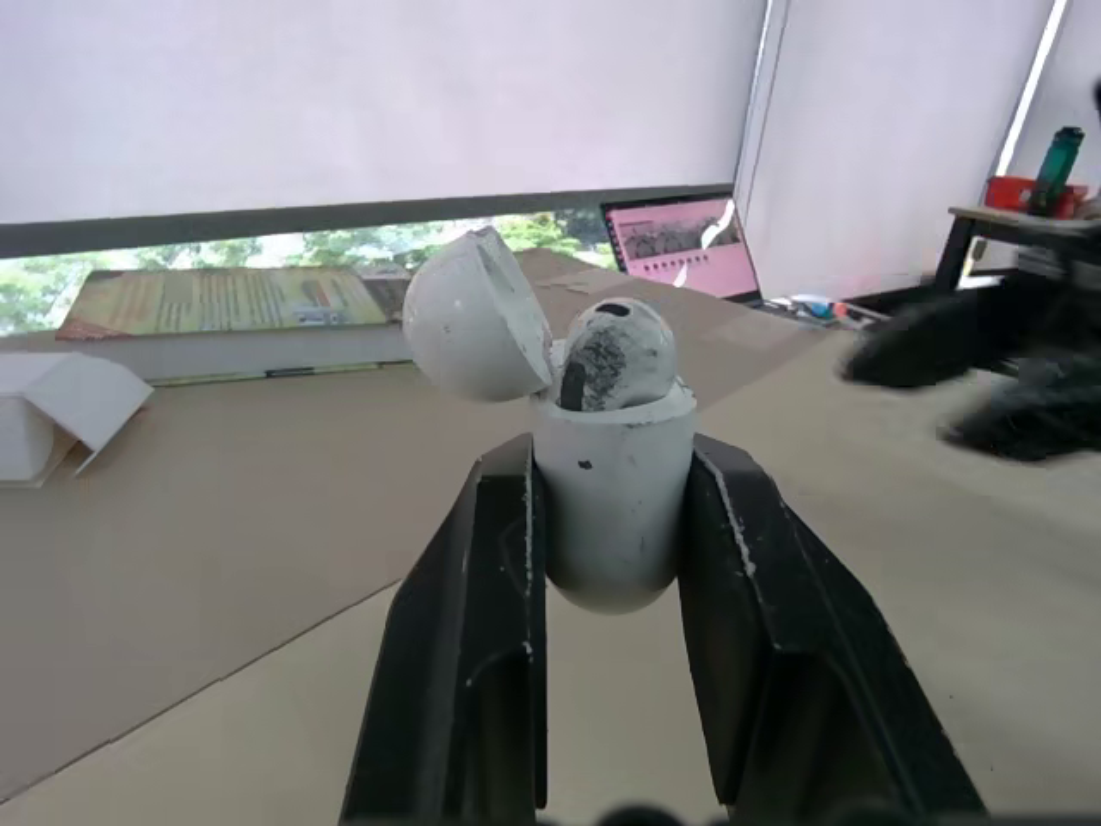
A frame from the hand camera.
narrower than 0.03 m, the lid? yes
